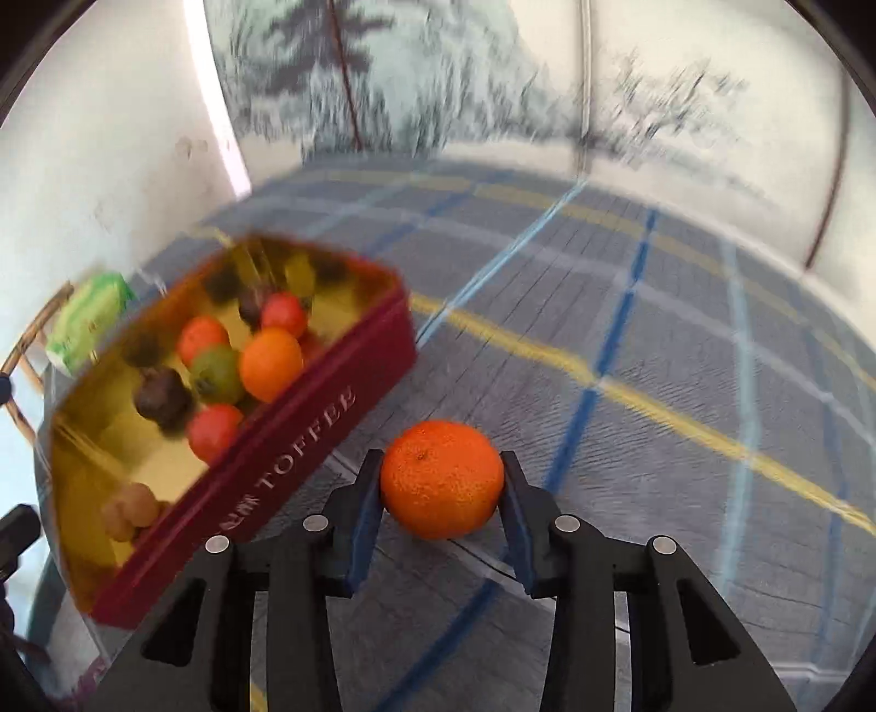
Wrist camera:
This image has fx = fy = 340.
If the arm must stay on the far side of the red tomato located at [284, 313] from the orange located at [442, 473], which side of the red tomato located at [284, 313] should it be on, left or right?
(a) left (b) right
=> a
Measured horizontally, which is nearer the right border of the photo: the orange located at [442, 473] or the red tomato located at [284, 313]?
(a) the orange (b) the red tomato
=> a
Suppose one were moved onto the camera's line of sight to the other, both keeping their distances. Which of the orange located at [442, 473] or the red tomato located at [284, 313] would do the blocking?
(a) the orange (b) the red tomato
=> a
